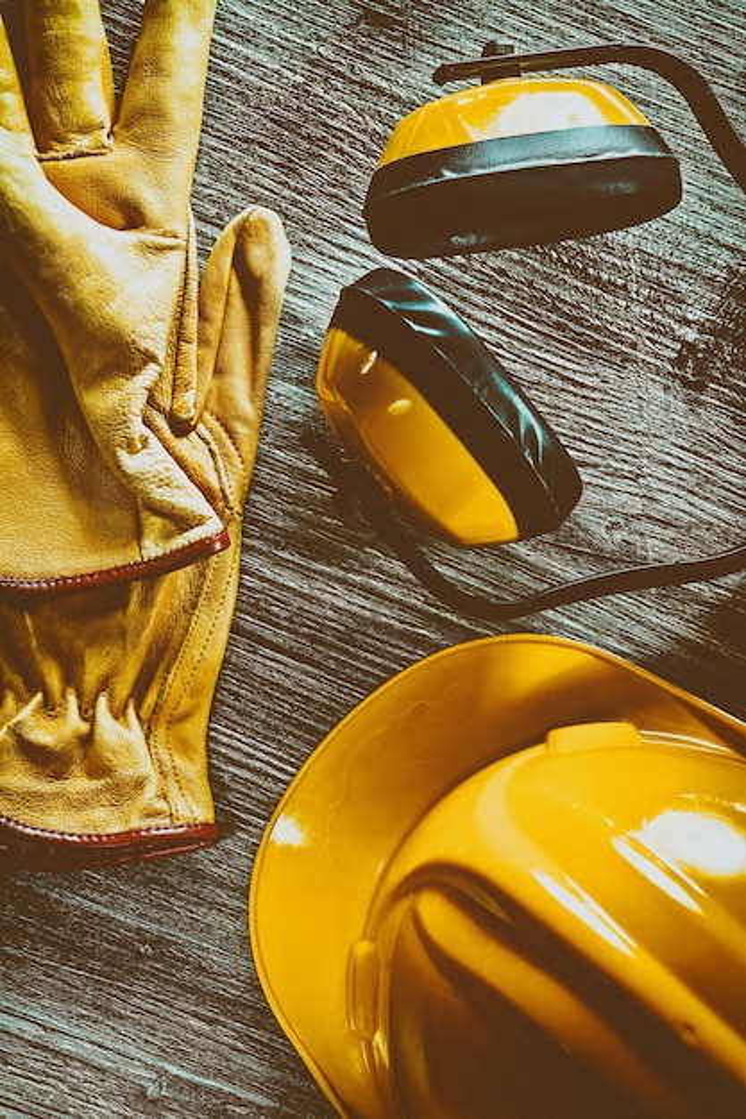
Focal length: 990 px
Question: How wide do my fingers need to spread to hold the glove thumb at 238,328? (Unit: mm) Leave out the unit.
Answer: 26

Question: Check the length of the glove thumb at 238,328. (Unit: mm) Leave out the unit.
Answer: 94

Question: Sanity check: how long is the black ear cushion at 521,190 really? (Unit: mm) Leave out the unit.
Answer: 87

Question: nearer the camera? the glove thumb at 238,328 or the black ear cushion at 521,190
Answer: black ear cushion

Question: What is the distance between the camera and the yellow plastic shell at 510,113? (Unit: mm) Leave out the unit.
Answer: 268

